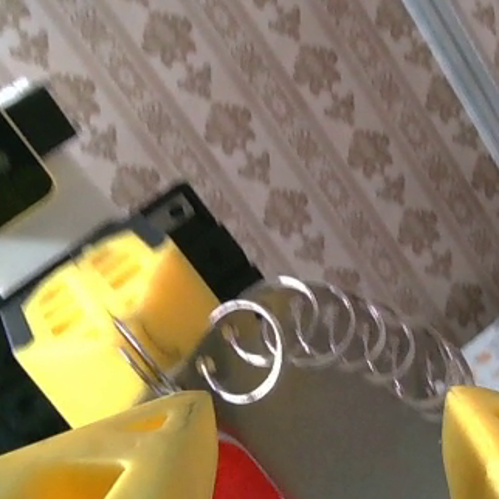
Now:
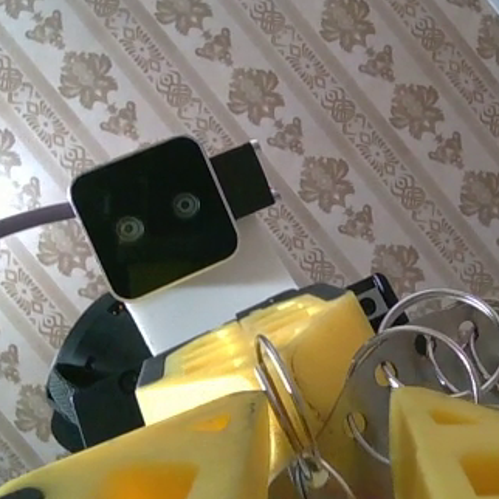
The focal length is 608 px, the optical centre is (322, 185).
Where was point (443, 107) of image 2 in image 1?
[341, 69]
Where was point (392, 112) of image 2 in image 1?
[296, 69]
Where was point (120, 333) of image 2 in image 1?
moved
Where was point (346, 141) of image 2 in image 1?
[251, 91]
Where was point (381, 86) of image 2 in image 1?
[288, 44]
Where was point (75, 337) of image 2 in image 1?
moved
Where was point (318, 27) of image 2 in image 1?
out of view
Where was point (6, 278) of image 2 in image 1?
out of view
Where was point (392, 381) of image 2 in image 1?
moved
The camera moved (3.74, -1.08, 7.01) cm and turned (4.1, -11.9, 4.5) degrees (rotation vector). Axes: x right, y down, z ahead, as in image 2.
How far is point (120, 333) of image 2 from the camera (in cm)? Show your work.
In image 1: it moved, so can't triangulate
Depth ≈ 24.8 cm
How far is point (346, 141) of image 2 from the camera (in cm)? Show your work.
In image 1: (251, 91)
Lens distortion: small
Corrected for the turn = (251, 91) rotated by (-4.1, 11.9, -4.5) degrees = (372, 136)
Shift in x = 372 − 346 = 26 px
Pixels from centre = 372 − 322 = 50 px
Depth = (focal length × move right − pixels from centre × move ahead) / shift = (608 × 3.74 − 50 × 7.01) / 26 = (2273.92 − 350.5) / 26 = 1923.42 / 26 = 74.0 cm
